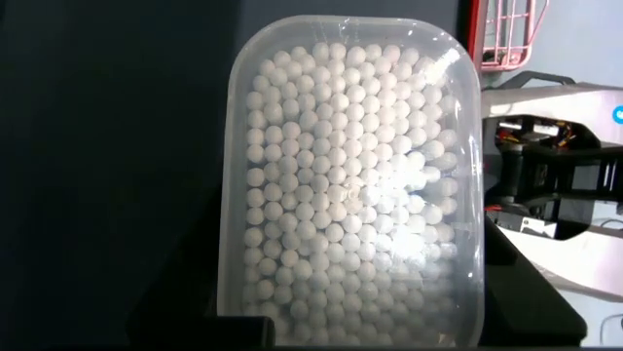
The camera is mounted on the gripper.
1. What's the camera's distance to point [594, 236]?
About 34.7 inches.
2. Estimate depth: point [605, 149].
About 31.5 inches.
3. Distance of point [561, 99] from the lens?
About 35.1 inches.
4. How far away from the viewer does point [573, 137] sit?
About 36.9 inches.
5. What depth would a depth sensor at the camera report for point [511, 127]?
About 36.3 inches.
6. Estimate the true distance between point [605, 149] and point [534, 145].
About 5.8 inches.
7. does point [534, 145] sit further than 50 inches away from the lens
No.
